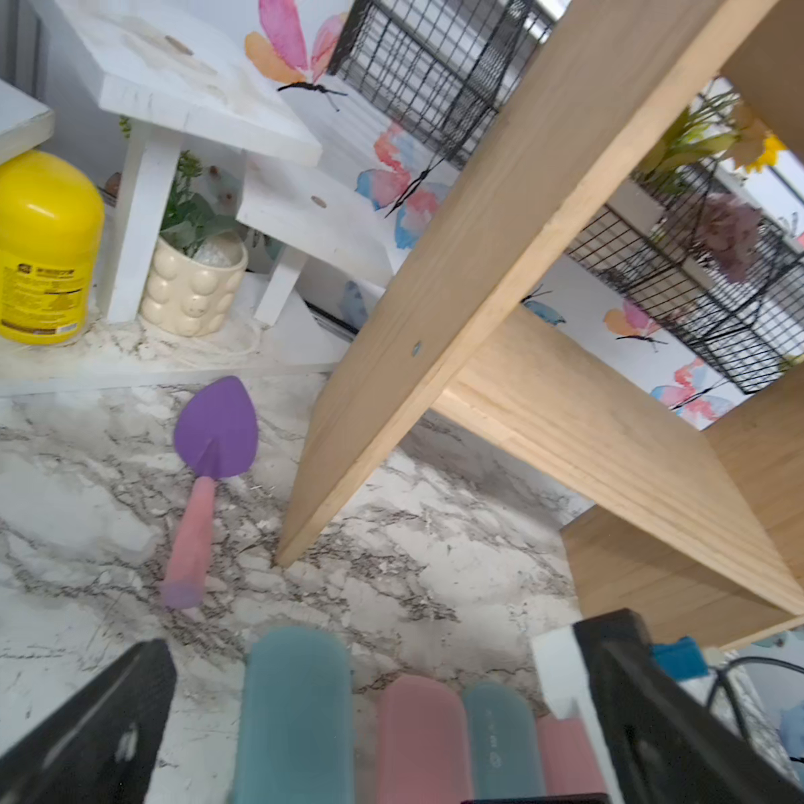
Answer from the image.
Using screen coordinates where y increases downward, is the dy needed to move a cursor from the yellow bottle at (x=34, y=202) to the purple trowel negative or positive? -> positive
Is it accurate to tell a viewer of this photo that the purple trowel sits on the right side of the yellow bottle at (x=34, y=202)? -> yes
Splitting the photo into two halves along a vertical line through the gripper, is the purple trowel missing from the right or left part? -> right
